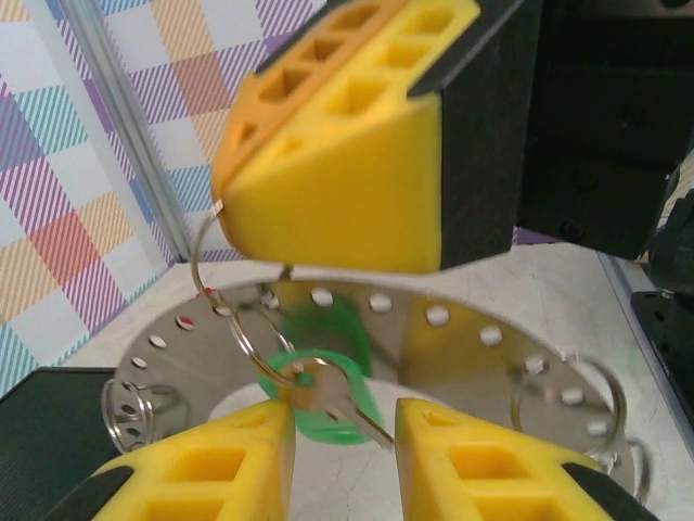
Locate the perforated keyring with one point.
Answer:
[455,350]

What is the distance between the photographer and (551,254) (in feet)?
1.89

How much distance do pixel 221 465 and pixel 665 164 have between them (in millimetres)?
109

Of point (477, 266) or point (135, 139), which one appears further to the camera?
point (135, 139)

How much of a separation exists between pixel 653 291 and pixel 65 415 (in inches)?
23.93

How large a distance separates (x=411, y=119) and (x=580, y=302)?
0.49 m

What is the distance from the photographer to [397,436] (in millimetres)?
92

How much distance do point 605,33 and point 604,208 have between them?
40mm

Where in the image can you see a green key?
[325,397]

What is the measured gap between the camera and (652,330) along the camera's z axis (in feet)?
1.32

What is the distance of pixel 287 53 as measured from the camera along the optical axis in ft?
0.30

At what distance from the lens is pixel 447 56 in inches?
2.72

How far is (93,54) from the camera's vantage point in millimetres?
701

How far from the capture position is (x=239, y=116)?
8.3 cm

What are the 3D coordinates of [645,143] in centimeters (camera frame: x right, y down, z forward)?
(6.8, -2.6, 9.3)

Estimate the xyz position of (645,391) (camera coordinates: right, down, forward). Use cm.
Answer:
(26.2, 11.1, 36.2)

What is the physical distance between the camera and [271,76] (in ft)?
0.29

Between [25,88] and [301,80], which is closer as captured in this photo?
[301,80]

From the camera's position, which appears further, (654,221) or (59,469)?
(59,469)
